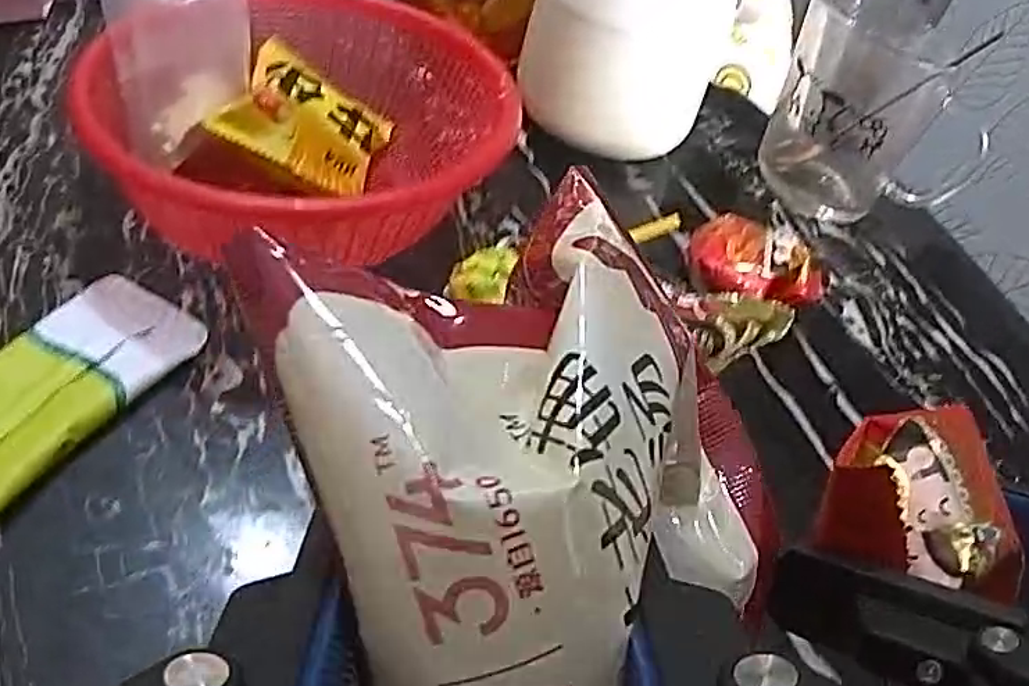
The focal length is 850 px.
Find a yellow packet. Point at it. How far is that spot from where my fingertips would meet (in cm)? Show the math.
Where the fingertips would meet: at (469, 517), depth ≈ 13.1 cm
Yellow packet: at (310, 134), depth ≈ 33.7 cm
Forward = object depth - fingertip depth = 33.7 - 13.1 = 20.6 cm
Right of the fingertips ≈ -6.5 cm
Down from the fingertips ≈ -10.0 cm
Straight-line distance = sqrt(forward^2 + right^2 + down^2) = sqrt(20.6^2 + (-6.5)^2 + (-10.0)^2) = 23.8 cm
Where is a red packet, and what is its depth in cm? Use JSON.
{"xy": [928, 495], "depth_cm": 14.0}
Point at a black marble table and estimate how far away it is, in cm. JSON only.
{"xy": [32, 245], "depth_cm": 30.7}
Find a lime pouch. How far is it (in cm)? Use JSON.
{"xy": [18, 425], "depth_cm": 23.7}
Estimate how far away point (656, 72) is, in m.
0.384
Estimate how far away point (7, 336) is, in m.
0.272
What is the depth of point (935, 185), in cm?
67.9
